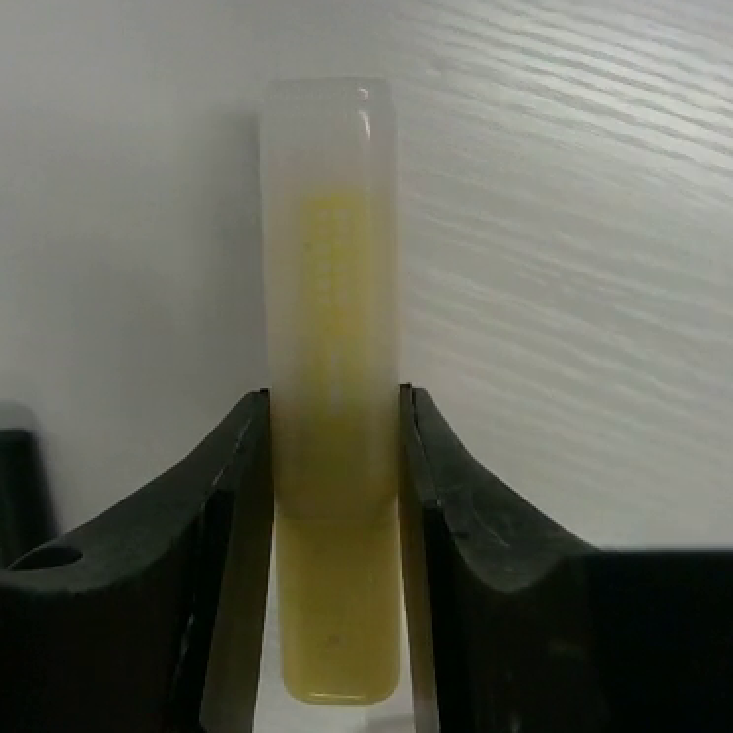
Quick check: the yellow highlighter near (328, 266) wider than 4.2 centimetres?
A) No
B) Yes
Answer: A
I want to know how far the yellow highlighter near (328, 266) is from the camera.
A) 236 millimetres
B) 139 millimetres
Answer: B
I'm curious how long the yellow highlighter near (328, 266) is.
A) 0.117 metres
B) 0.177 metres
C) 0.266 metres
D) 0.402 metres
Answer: A
